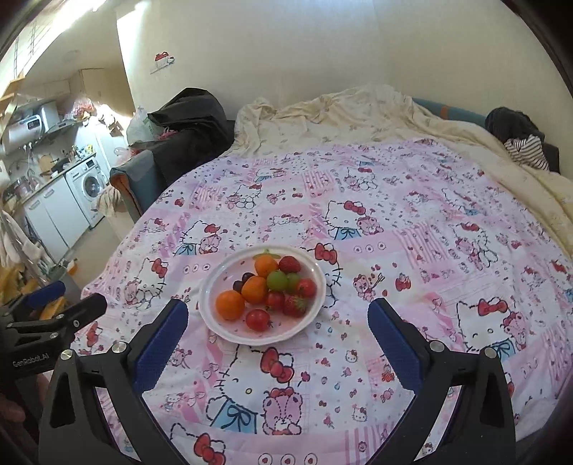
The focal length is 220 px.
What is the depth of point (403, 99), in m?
1.041
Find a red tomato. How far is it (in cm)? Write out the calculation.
Position in the image: (257, 318)
Edges: (245, 317), (268, 322)
Apparent size = √((268 - 245)² + (322 - 317)²) = 24 px
True size ≈ 3.3 cm
Distance from the camera = focal length × true size / apparent size = 220 × 3.3 / 24 = 30.2 cm
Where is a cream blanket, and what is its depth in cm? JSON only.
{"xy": [367, 113], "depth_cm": 115.9}
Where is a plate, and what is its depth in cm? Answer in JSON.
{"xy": [229, 272], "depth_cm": 38.8}
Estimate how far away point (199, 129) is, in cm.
108.3
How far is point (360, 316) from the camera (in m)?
0.269
